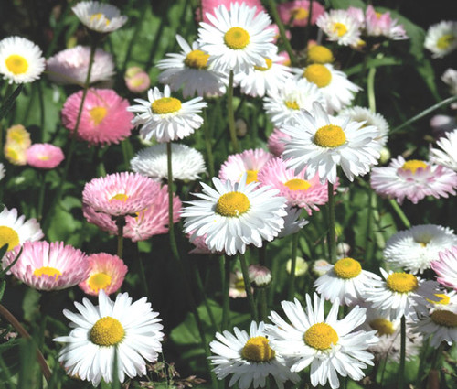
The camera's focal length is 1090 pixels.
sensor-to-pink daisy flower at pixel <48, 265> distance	37.5 centimeters
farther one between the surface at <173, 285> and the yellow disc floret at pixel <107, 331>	the surface at <173, 285>
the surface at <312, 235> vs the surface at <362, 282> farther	the surface at <312, 235>
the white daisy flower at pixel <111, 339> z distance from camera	32.2 centimeters
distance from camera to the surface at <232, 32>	40.3 centimeters
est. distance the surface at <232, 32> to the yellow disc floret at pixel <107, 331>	13.4 centimeters
